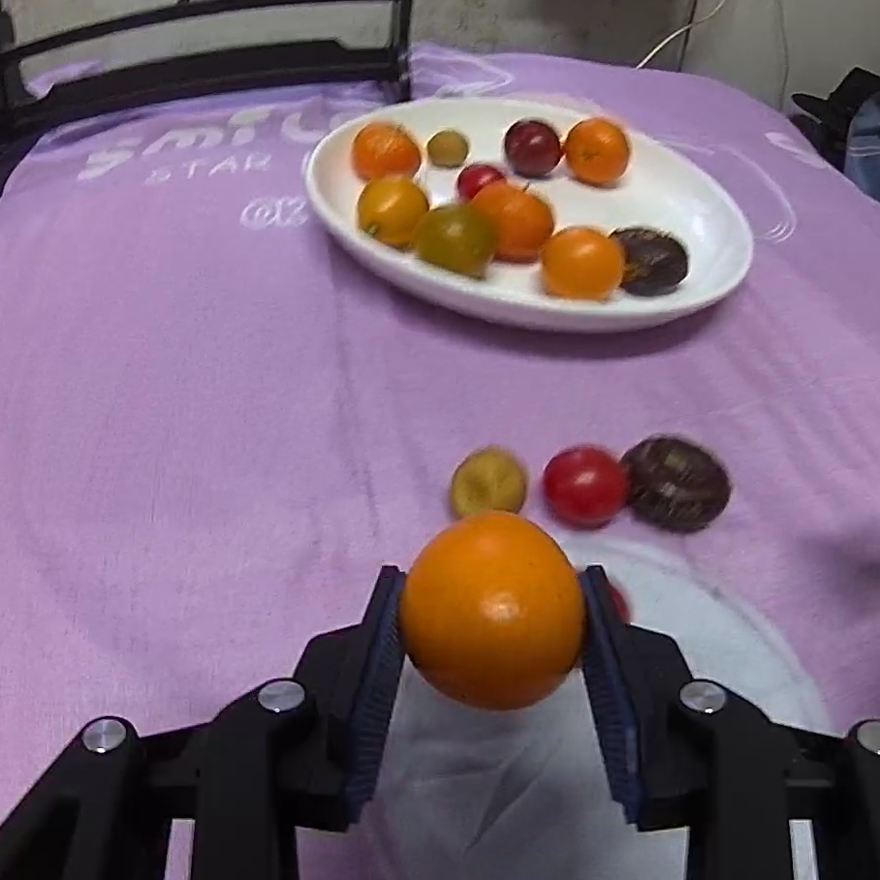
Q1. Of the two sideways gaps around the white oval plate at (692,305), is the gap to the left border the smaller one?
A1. no

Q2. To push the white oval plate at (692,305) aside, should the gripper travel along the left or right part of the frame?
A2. right

